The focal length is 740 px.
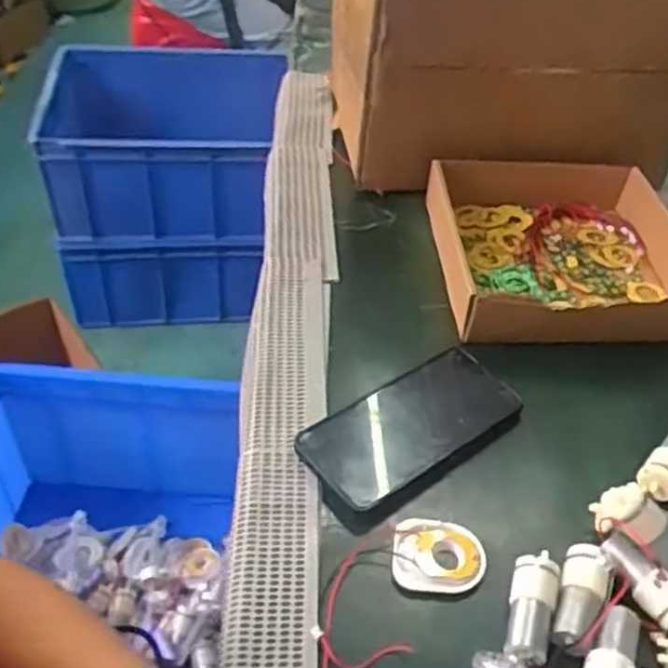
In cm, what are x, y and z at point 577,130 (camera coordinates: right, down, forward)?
(24.1, -20.1, 73.2)

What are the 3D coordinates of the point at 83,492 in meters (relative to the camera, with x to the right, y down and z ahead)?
(-0.358, 0.226, 1.071)

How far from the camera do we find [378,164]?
2.560 ft

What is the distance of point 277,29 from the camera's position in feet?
5.360

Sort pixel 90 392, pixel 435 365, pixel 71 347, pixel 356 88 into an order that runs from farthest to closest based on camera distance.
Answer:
pixel 71 347 > pixel 90 392 > pixel 356 88 > pixel 435 365

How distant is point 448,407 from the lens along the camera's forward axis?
54.2 cm

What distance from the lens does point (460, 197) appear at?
742 mm

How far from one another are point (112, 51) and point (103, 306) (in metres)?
0.534

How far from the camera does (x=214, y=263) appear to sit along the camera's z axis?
1.543 meters

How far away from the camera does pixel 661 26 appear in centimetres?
64.9

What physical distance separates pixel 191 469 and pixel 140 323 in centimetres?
64.3

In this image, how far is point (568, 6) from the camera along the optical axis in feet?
2.032

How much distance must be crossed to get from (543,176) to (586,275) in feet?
0.380

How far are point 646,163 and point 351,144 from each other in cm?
31.9

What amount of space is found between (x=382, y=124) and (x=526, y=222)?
0.559ft

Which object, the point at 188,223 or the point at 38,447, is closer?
the point at 38,447

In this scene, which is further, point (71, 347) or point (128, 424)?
point (71, 347)

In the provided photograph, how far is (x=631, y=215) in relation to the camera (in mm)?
737

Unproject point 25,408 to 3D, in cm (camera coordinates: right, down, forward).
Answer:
(-39.9, 9.7, 97.4)

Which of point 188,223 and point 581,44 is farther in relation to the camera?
point 188,223

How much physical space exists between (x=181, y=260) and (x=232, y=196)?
0.183 metres

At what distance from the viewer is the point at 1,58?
94.98 inches

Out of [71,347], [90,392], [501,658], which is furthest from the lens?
[71,347]
